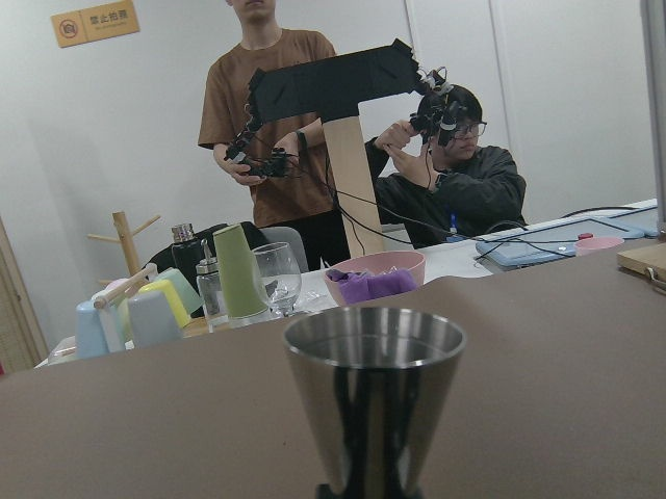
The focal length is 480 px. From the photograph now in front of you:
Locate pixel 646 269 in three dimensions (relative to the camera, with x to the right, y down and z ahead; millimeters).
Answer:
(363, 20, 560)

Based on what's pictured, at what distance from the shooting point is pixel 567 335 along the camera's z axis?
0.470m

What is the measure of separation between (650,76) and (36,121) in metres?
2.625

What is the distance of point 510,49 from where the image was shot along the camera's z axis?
2.495 m

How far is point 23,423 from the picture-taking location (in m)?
0.528

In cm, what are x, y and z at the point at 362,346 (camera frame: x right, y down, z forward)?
(0.8, 2.8, 14.1)

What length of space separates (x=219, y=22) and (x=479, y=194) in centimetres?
168.3

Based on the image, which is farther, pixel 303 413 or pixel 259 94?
pixel 259 94

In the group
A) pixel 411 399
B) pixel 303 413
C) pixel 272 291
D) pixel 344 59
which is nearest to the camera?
pixel 411 399

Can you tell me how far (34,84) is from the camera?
2.370m

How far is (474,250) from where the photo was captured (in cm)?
124.4

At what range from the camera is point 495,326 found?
52.1 centimetres

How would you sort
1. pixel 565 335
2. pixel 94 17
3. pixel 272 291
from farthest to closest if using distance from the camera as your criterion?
pixel 94 17
pixel 272 291
pixel 565 335

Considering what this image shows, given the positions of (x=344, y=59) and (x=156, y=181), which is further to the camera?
(x=156, y=181)

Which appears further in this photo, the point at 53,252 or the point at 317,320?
the point at 53,252

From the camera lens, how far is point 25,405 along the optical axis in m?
0.575

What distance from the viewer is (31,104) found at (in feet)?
7.829

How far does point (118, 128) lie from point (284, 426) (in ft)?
7.920

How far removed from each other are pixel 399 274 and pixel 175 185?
199.3 cm

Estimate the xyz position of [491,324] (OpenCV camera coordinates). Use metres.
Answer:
(0.173, 0.079, 0.529)

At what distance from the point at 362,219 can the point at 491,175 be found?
48.9 cm

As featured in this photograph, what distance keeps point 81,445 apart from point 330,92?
98.4 cm

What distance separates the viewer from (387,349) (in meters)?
0.141
